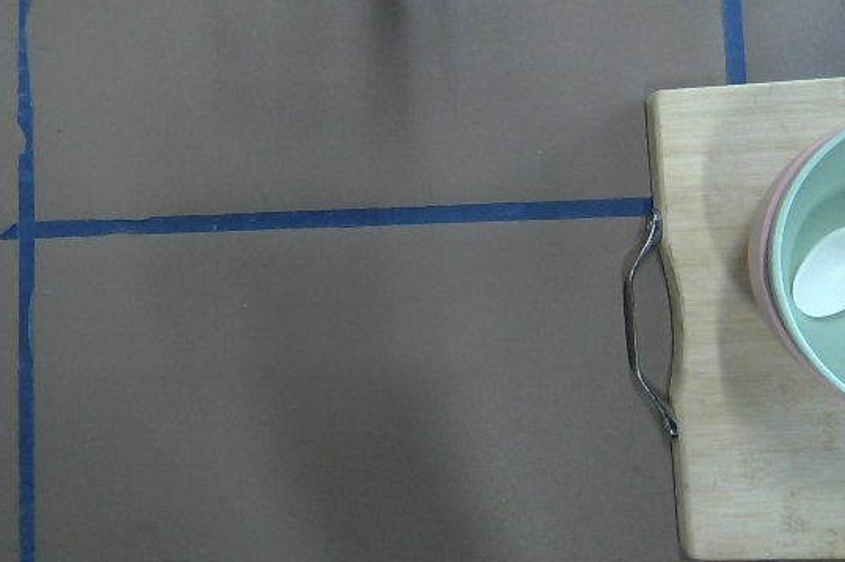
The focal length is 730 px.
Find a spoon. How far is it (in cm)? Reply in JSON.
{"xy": [823, 272], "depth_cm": 33.4}
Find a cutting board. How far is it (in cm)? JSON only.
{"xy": [760, 451], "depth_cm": 36.3}
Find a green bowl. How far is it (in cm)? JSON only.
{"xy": [812, 209], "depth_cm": 34.3}
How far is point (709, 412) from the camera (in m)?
0.367
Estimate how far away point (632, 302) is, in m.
0.387
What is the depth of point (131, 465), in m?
0.412
